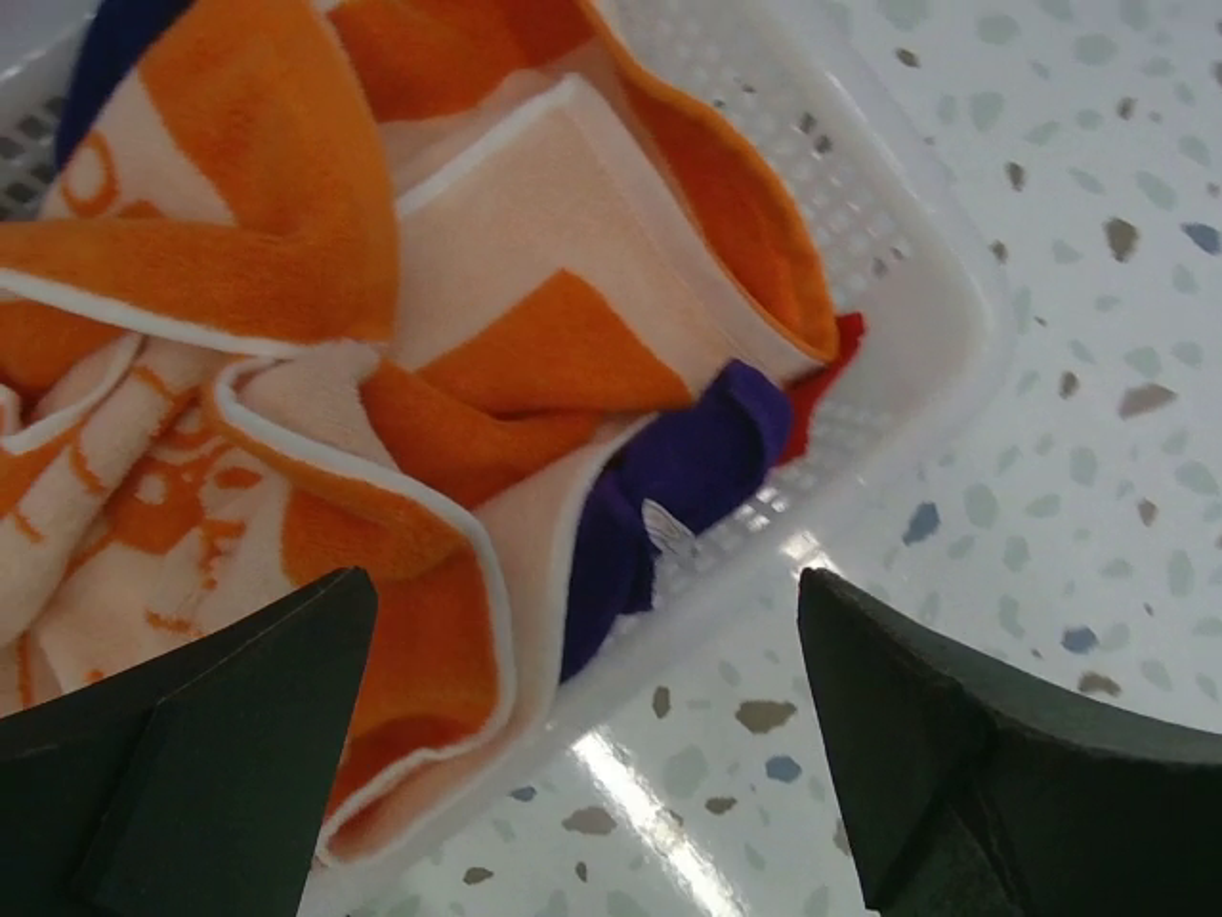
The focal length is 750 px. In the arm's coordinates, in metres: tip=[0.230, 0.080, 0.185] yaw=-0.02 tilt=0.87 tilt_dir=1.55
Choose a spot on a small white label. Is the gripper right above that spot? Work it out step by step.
Small white label: at (673, 535)
Going straight down, the gripper lands at: (588, 560)
Error right in the image ≈ 0.025 m
Error up in the image ≈ 0.006 m
Image right, in the arm's axes = (cos(yaw), sin(yaw)) = (cos(-0.02), sin(-0.02)) = (1.000, -0.020)
Image up, in the arm's axes = (-sin(yaw), cos(yaw)) = (0.020, 1.000)
Move = error right × image right + error up × image up = 0.025 × (1.000, -0.020) + 0.006 × (0.020, 1.000) = (0.025, 0.005) m
New position = tip + move = (0.230, 0.080) + (0.025, 0.005) = (0.255, 0.085) m
Distance to move = √(0.025² + 0.005²) = 0.025 m
Lined up (within 0.02 m)? 0.025 ≥ 0.02, so no
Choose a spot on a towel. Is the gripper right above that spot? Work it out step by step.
Towel: at (281, 373)
Going straight down, the gripper lands at: (588, 560)
Error right in the image ≈ -0.074 m
Error up in the image ≈ 0.047 m
Image right, in the arm's axes = (cos(yaw), sin(yaw)) = (cos(-0.02), sin(-0.02)) = (1.000, -0.020)
Image up, in the arm's axes = (-sin(yaw), cos(yaw)) = (0.020, 1.000)
Move = error right × image right + error up × image up = -0.074 × (1.000, -0.020) + 0.047 × (0.020, 1.000) = (-0.073, 0.048) m
New position = tip + move = (0.230, 0.080) + (-0.073, 0.048) = (0.157, 0.128) m
Distance to move = √((-0.073)² + 0.048²) = 0.087 m
Lined up (within 0.02 m)? 0.087 ≥ 0.02, so no
